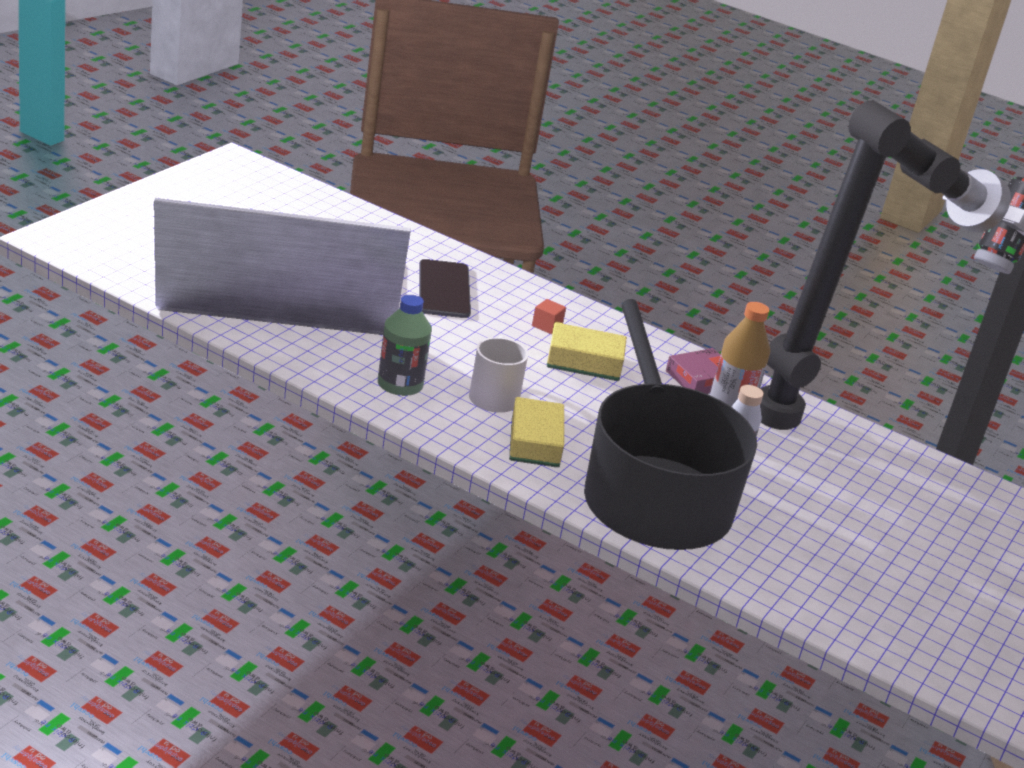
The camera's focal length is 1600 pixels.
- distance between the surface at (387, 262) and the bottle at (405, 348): 0.4 feet.
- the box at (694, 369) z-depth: 7.5 feet.
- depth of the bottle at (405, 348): 6.9 feet.
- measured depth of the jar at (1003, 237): 7.4 feet.
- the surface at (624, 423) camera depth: 6.8 feet.
